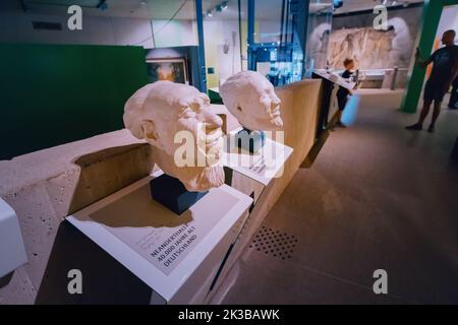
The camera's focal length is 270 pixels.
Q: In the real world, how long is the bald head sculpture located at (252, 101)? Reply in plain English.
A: About 24.5 centimeters, I think.
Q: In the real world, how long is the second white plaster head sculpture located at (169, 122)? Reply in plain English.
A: About 30.3 centimeters, I think.
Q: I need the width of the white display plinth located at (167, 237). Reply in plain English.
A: Around 39.5 centimeters, I'd say.
